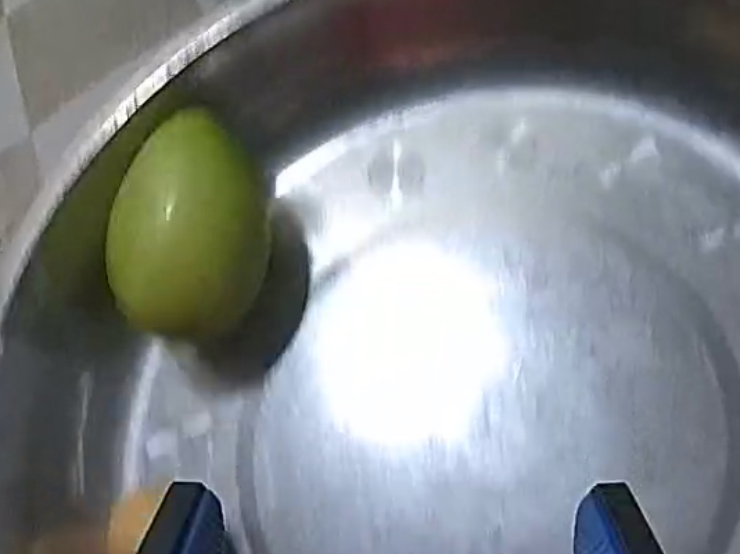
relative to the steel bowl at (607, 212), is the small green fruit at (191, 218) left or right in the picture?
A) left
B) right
A)

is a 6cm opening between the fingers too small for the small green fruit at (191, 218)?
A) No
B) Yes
A)

